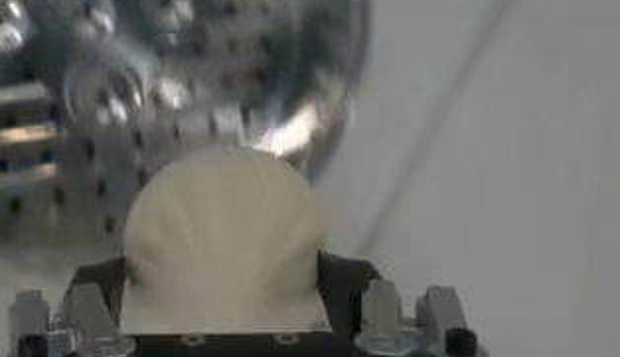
Give me the range from the camera to the spot at pixel (348, 77). No need to be exact. Don't use digits.
thirty-six centimetres

Give me the range from the camera to the spot at pixel (474, 56). No need to be exact. Don't use digits.
seventy-one centimetres

Give me the range from the camera to the spot at pixel (370, 208). No need to be exact. Don't use digits.
sixty-three centimetres

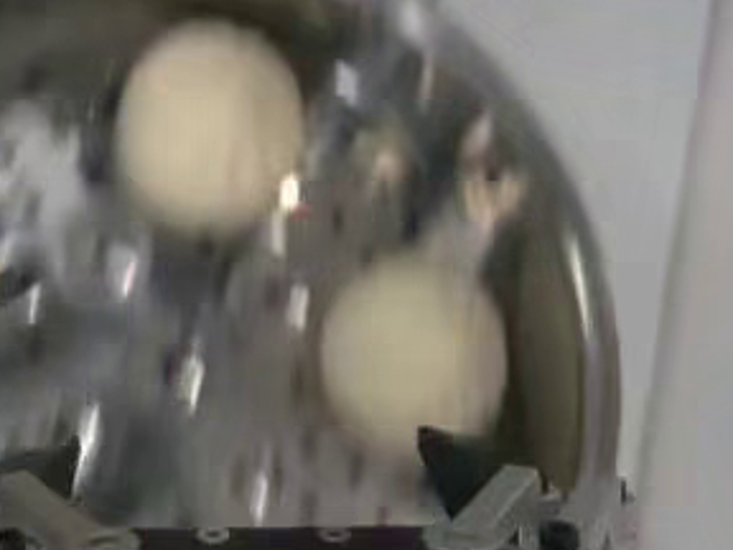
Give me the range from the camera to the spot at pixel (192, 187). No need to be exact. Don't use digits.
thirty-one centimetres

Give me the range from the camera to the spot at pixel (698, 418). No need to be exact. Don't use digits.
fifty-four centimetres

Give me the range from the camera to the spot at pixel (657, 21). No need to be exact. Don't use digits.
sixty-two centimetres

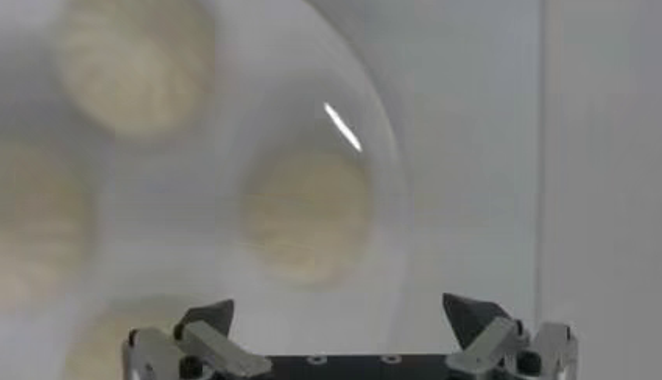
Give me the range from the camera to the spot at pixel (397, 77). No need to be exact. Don't use digits.
thirty-six centimetres

Give me the range from the camera to the spot at pixel (611, 67). No need to be exact. Don't use digits.
forty-seven centimetres

Give me the range from the camera to the spot at pixel (245, 137). No need to be exact. Don't use digits.
thirty-one centimetres

